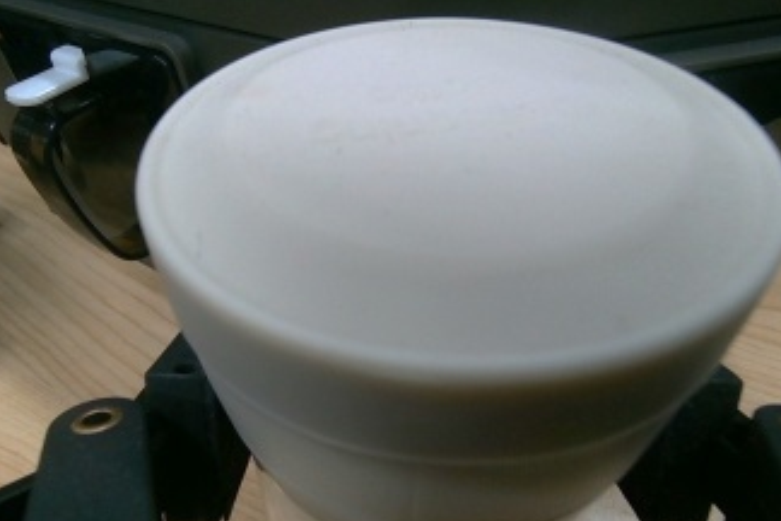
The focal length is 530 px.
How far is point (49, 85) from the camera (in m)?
0.113
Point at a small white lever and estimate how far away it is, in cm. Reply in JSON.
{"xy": [47, 75], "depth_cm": 11.6}
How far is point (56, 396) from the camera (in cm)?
16.3
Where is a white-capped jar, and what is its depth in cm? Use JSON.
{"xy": [468, 235], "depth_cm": 4.8}
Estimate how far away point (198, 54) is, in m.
0.106
